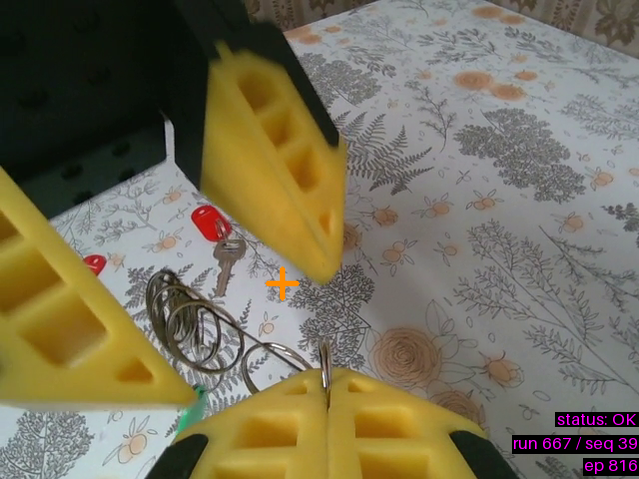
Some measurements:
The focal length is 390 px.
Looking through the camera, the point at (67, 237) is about 35 cm away.
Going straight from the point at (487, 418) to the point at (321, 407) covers 18 cm.
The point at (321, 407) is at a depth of 7 cm.
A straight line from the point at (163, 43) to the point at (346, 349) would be 20 cm long.
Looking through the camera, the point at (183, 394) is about 8 cm away.
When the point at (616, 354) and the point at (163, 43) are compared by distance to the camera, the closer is the point at (163, 43).
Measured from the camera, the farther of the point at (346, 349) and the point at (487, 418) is the point at (346, 349).
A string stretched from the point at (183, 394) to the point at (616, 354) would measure 25 cm.
